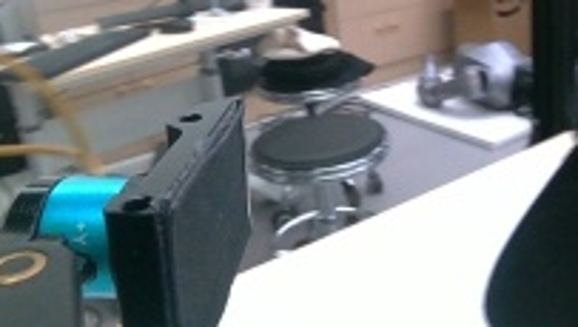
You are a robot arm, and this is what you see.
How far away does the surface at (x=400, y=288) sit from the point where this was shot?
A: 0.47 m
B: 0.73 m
A: 0.47 m
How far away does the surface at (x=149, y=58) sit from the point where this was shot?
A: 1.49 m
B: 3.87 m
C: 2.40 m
A: 1.49 m
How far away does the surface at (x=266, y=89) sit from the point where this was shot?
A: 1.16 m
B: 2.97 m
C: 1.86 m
C: 1.86 m
